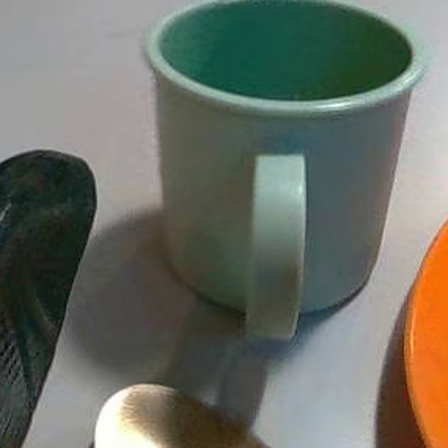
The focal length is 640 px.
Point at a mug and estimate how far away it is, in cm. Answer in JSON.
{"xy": [263, 186], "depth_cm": 15.1}
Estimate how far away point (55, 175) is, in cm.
8.6
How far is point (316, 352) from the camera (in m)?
0.174
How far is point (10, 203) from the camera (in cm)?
7.6
